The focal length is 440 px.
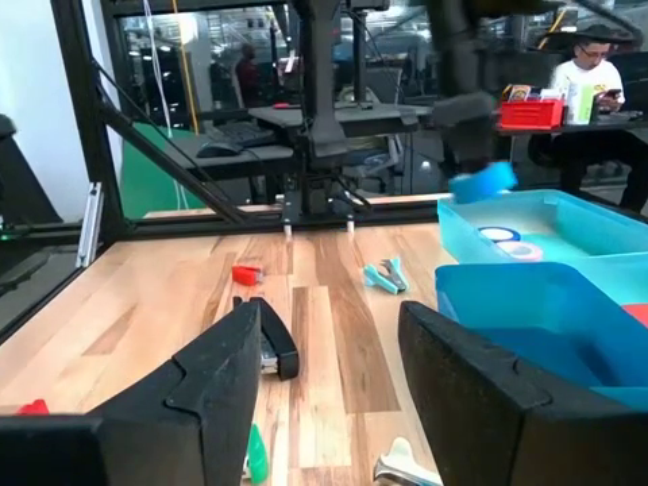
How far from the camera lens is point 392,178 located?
11.654ft

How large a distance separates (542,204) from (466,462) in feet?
2.251

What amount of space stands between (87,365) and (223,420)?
415 mm

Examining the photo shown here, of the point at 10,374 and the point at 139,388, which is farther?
the point at 10,374

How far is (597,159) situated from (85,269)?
315.5cm

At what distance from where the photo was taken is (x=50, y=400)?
0.364m

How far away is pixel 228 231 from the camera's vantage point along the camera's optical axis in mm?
765

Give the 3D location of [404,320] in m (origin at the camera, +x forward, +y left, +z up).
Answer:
(0.103, -0.018, -0.018)

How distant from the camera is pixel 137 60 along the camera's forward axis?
10.714 feet

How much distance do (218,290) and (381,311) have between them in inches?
8.27

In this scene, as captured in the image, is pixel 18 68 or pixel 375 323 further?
pixel 18 68

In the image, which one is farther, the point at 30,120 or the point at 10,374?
the point at 30,120

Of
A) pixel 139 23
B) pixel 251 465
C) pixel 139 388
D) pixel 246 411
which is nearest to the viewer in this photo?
pixel 139 388

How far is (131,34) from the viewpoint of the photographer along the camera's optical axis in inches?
126.24

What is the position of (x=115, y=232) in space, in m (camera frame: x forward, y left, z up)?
(0.744, 0.367, 0.018)

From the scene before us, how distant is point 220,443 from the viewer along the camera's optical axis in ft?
0.225

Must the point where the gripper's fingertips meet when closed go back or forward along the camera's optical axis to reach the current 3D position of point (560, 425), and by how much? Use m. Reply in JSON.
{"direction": "back", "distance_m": 0.055}

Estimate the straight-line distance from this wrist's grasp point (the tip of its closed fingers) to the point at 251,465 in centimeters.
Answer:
21.8

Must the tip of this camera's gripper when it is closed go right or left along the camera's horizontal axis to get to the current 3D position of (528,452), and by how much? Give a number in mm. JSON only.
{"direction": "right", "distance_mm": 24}

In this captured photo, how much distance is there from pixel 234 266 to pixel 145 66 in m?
3.296

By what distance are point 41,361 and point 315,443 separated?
298 mm

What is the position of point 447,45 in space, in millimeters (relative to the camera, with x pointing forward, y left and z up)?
(446, -123, 198)

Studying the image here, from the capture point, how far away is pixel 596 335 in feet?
1.238

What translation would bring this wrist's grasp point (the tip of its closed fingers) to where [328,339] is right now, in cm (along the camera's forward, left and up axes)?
(33.4, -0.1, -7.9)

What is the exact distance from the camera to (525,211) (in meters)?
0.688

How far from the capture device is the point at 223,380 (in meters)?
0.069

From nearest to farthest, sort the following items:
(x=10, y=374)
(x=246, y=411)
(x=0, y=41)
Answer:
(x=246, y=411) < (x=10, y=374) < (x=0, y=41)
